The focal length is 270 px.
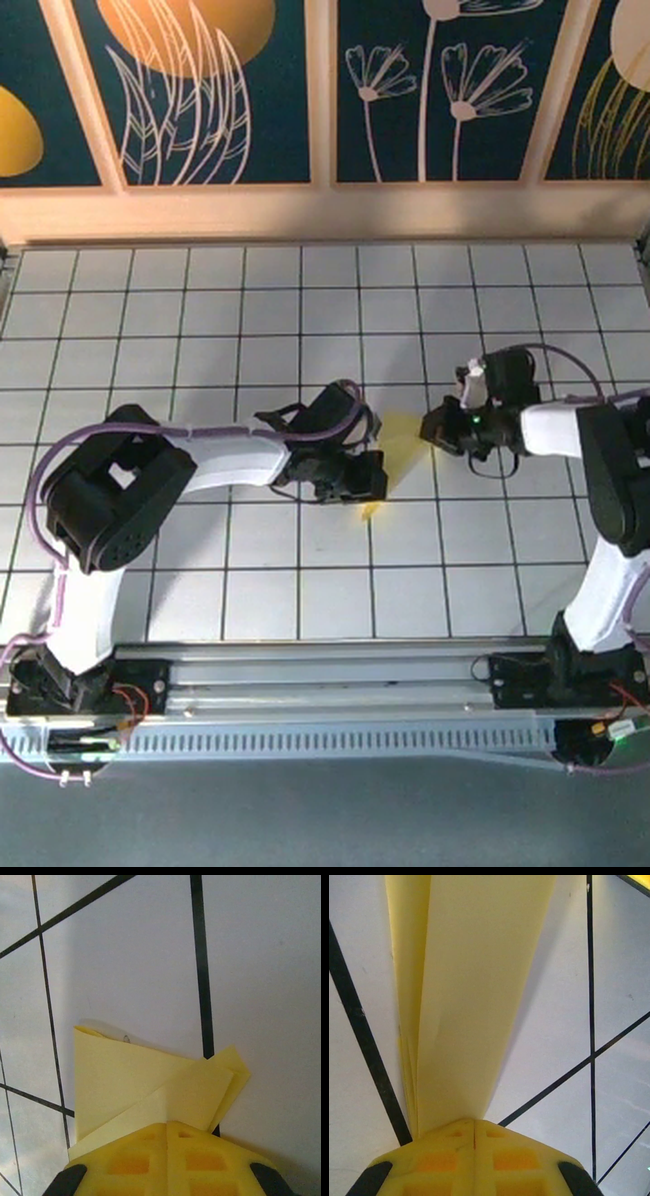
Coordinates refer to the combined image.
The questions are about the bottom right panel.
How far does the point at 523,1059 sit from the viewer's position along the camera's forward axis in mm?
105

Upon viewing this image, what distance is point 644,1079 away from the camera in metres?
0.194

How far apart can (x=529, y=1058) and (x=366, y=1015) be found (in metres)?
0.065

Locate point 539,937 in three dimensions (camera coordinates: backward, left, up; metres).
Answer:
(-0.096, -0.018, 0.035)

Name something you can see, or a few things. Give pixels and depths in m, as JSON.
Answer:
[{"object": "long narrow strip", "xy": [468, 995], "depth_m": 0.082}]

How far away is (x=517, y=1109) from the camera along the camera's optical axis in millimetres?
109

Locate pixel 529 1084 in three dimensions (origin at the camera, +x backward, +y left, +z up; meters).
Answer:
(-0.111, -0.016, -0.020)

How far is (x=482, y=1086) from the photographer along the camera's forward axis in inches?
3.70

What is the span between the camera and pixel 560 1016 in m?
0.114

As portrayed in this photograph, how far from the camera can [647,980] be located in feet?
0.532

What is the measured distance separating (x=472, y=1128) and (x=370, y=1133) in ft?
0.099

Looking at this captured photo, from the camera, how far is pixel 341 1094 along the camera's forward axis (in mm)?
63

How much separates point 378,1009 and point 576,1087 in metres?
0.107

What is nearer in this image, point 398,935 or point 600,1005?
point 398,935

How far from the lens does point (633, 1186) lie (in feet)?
0.772

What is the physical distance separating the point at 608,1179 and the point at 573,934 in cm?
17.5

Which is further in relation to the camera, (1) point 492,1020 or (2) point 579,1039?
(2) point 579,1039

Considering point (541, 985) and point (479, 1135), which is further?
point (541, 985)
